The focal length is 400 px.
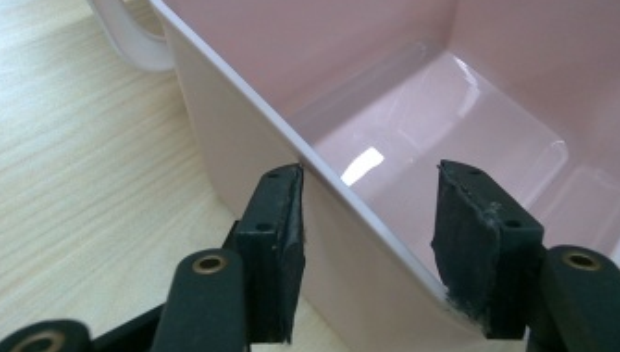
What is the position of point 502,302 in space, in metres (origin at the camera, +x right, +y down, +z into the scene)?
(0.035, 0.023, 0.070)

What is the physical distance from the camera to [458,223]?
0.273 ft

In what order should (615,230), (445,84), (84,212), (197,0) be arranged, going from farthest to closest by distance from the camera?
(445,84)
(84,212)
(197,0)
(615,230)

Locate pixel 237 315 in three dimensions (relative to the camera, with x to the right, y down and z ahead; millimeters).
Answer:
(-10, 19, 57)

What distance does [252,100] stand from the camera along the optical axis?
96mm

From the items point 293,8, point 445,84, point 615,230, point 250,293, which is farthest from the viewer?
point 445,84

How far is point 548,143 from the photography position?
0.865ft

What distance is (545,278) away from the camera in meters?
0.063

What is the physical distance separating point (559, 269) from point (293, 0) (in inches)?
6.61

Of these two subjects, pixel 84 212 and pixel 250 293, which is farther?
pixel 84 212

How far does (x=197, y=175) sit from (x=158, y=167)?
22 mm

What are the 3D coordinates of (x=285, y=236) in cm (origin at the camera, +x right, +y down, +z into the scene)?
(-0.4, 1.1, 7.5)

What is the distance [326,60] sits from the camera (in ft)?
0.800

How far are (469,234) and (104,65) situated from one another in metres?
0.264

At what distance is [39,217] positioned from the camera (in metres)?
0.214

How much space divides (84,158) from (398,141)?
0.185 m

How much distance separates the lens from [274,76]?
221 mm

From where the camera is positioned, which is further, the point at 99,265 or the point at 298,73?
the point at 298,73

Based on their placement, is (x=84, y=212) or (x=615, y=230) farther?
(x=84, y=212)

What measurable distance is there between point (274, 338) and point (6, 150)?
228 millimetres

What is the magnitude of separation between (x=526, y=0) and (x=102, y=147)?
26.9cm

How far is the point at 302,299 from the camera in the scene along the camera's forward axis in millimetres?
204

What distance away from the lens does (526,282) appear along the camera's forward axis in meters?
0.069
